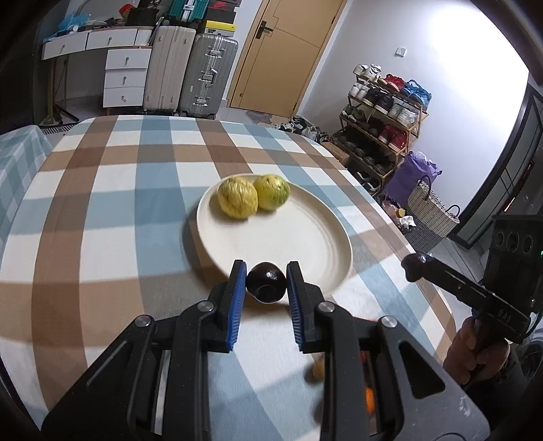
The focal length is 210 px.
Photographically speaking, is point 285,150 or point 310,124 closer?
point 285,150

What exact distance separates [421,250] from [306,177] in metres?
1.09

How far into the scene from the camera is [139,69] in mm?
1047

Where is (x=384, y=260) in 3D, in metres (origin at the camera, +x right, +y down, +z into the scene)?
(0.204, 0.082, 0.313)

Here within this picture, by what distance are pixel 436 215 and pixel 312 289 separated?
3.805 feet

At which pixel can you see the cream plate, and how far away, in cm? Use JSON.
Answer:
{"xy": [305, 237], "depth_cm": 27.9}

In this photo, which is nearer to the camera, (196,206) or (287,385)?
(287,385)

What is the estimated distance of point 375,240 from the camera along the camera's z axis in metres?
0.34

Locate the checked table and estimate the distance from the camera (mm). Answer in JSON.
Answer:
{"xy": [102, 210], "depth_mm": 195}

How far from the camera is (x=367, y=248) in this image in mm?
318

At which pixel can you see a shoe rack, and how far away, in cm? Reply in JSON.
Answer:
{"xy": [384, 112], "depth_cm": 129.0}

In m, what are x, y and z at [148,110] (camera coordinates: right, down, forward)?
(-0.941, -0.816, 1.333)

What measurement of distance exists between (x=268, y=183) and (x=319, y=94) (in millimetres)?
2505

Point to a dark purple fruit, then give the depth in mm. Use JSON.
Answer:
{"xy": [265, 282], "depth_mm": 116}

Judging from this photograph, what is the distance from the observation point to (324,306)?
3.11 inches

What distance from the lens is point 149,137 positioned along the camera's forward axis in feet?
1.11

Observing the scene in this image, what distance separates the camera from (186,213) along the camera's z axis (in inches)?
9.63

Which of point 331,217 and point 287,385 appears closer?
point 287,385

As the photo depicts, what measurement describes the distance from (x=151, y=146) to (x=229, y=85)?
6.747 ft

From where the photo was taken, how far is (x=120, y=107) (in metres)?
1.22

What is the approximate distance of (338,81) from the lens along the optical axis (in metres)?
1.95
